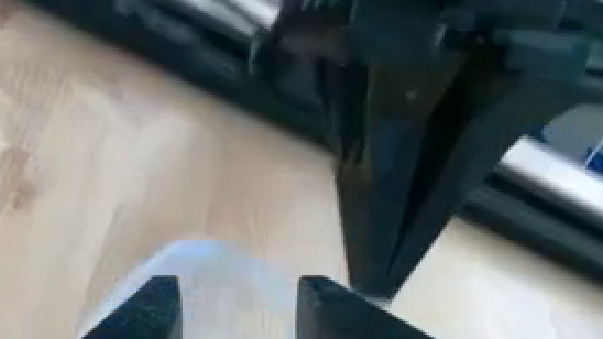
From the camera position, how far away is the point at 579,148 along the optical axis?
3261 millimetres

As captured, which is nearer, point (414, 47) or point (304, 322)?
point (304, 322)

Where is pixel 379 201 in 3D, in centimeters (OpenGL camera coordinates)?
(2.0, -0.9, -19.9)

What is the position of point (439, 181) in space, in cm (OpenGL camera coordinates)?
(3.5, -0.3, -20.1)

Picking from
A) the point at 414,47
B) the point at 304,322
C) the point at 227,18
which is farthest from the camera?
the point at 227,18

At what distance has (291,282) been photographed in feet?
1.167

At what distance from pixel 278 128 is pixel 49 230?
200 mm

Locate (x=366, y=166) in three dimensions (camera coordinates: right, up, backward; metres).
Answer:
(0.016, 0.001, -0.198)

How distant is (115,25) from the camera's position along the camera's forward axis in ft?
1.368

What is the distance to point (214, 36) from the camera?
1.494 feet

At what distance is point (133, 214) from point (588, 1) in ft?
0.680

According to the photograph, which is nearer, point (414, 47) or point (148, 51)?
point (414, 47)

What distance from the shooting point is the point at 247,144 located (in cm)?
42.6

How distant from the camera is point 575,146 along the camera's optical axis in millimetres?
3254

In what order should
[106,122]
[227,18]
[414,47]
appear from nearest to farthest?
1. [414,47]
2. [106,122]
3. [227,18]

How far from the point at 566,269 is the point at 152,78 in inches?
12.49

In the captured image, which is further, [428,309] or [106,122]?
[428,309]

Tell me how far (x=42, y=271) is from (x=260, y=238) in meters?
0.126

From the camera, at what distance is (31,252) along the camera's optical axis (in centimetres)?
27.6

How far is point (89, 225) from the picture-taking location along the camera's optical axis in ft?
1.002

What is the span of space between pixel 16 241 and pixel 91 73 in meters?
0.142

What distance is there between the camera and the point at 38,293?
26.3cm
